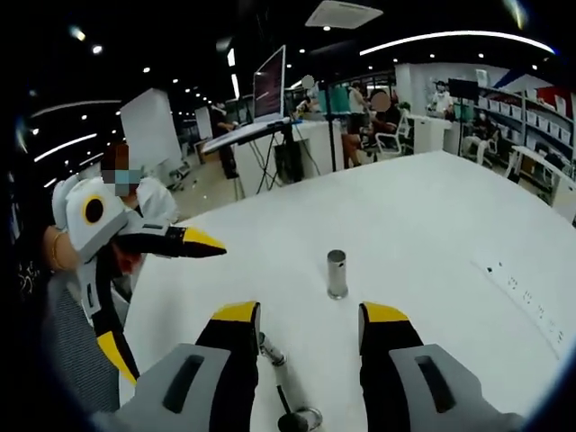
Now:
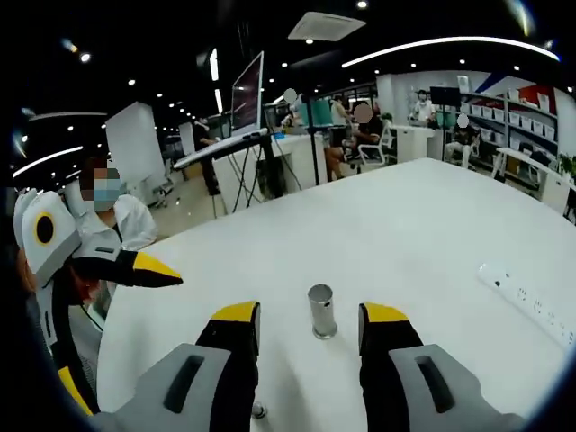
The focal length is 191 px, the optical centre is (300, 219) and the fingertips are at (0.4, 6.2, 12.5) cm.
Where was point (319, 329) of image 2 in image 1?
[333, 290]
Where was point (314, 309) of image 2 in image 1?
[330, 269]
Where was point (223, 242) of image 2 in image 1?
[248, 221]
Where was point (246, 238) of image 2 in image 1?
[269, 217]
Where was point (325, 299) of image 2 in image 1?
[340, 260]
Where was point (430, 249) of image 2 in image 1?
[432, 234]
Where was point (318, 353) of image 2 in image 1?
[330, 312]
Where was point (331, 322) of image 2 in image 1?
[343, 285]
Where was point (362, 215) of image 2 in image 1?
[374, 200]
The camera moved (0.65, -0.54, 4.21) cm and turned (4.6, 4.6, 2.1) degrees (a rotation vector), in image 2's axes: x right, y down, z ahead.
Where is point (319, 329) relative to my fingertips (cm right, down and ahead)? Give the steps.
Match in image 1: (333, 290)
Lens distortion: too large to triangulate
Depth ≈ 15.4 cm
Right of the camera ≈ 1.8 cm
Down from the camera ≈ 10.2 cm
From the fingertips = (right, down, depth) - fingertips = (1.8, 10.2, 15.4) - (0.4, 6.2, 12.5) = (1.4, 4.0, 2.9) cm
Would the fingertips close on that exact spot? no
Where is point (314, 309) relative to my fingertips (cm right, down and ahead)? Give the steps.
Match in image 1: (330, 269)
Lens distortion: too large to triangulate
Depth ≈ 13.9 cm
Right of the camera ≈ 1.1 cm
Down from the camera ≈ 7.1 cm
From the fingertips = (right, down, depth) - fingertips = (1.1, 7.1, 13.9) - (0.4, 6.2, 12.5) = (0.7, 0.9, 1.4) cm
Would the fingertips close on that exact spot? maybe
